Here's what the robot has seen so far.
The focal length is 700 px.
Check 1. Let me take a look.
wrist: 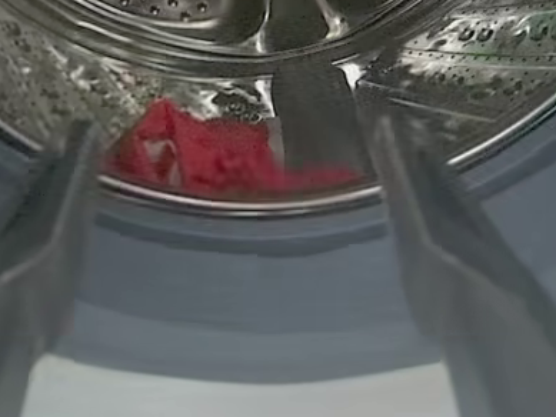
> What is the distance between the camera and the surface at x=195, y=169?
37.4 cm.
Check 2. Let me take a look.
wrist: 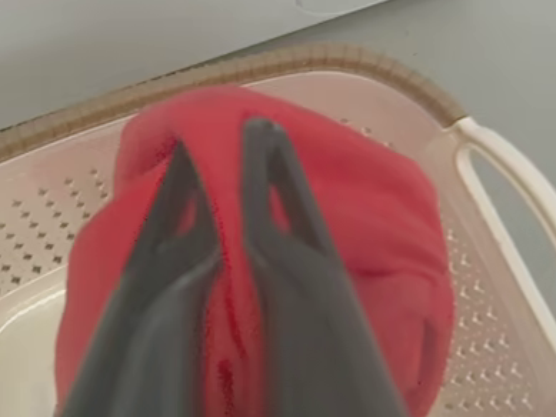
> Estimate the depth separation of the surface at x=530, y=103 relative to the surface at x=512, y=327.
16.7 cm.
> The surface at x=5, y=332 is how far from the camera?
41.6 cm.
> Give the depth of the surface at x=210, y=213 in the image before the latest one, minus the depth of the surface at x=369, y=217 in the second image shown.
22.1 cm.
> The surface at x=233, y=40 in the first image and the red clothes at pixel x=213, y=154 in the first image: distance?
27.1 cm.
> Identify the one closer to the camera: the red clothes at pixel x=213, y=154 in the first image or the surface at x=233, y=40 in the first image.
The red clothes at pixel x=213, y=154 in the first image.
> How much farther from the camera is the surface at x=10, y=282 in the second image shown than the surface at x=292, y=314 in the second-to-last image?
11.4 cm.
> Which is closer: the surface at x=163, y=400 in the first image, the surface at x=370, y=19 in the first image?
The surface at x=163, y=400 in the first image.
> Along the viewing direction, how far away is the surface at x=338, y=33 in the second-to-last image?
61.8 cm.
